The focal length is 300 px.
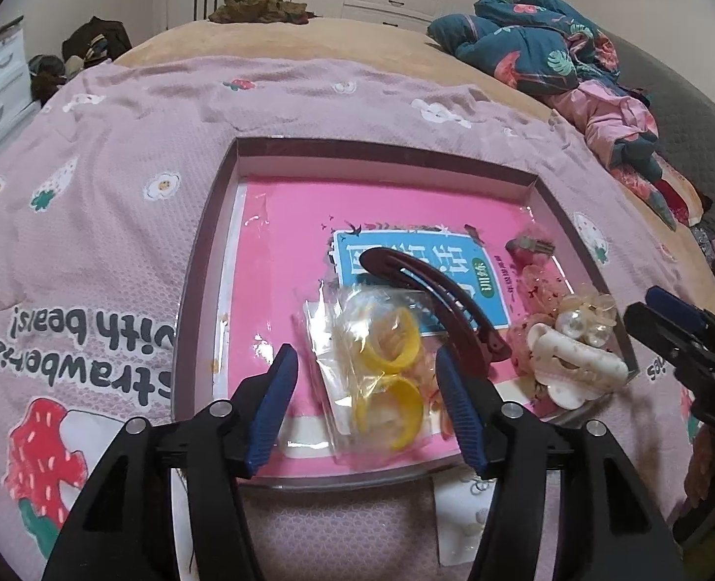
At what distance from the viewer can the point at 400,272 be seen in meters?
0.18

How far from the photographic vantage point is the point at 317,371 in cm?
14.5

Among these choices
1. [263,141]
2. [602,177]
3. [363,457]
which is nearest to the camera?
[363,457]

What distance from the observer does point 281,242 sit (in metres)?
0.20

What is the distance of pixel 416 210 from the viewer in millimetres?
246

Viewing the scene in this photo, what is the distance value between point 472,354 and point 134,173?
30.5cm

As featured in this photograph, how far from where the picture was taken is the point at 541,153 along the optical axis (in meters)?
0.38

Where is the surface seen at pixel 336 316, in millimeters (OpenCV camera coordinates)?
(-10, 13, 150)

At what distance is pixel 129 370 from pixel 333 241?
0.524ft

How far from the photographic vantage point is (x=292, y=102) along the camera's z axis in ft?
0.99

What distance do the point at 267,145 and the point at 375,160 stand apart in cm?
9.2

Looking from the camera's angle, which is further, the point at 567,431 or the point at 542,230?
the point at 542,230

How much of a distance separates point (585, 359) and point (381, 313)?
0.13 meters

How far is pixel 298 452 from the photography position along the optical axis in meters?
0.13

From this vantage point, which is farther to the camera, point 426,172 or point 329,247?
point 426,172

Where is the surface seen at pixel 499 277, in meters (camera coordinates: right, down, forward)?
(0.111, -0.010, 0.221)

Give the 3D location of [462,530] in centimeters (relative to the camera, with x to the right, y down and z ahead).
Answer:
(5.5, 13.1, 11.8)

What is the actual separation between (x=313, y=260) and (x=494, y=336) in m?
0.12

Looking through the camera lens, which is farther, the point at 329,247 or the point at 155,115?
the point at 155,115

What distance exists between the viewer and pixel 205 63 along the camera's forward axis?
351 millimetres

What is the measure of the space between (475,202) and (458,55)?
1039 millimetres

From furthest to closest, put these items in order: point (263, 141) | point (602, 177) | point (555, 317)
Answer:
point (602, 177), point (263, 141), point (555, 317)

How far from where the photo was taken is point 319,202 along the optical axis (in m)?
0.23
